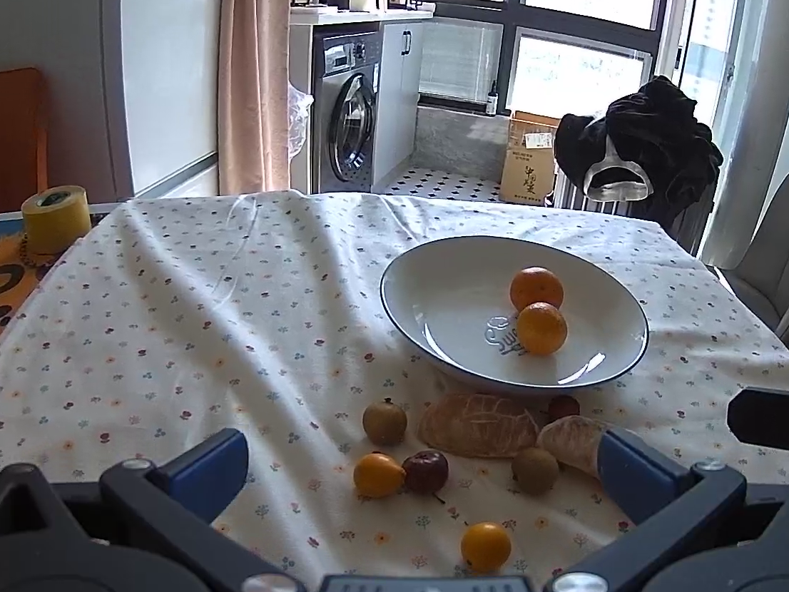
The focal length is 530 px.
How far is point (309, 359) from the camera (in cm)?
37.8
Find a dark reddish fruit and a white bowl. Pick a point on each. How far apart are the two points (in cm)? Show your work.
Dark reddish fruit: pixel (425, 470), depth ≈ 27.9 cm
White bowl: pixel (445, 296), depth ≈ 44.2 cm
Difference across the image ≈ 9.9 cm
Depth difference = 44.2 - 27.9 = 16.3 cm
Total distance = sqrt(difference across the image^2 + depth difference^2) = sqrt(9.9^2 + 16.3^2) = 19.1 cm
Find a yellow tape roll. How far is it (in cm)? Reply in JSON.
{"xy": [57, 215], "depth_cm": 45.7}
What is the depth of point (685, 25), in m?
1.937
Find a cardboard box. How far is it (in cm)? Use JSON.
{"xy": [528, 167], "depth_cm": 254.3}
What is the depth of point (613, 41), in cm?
248.6
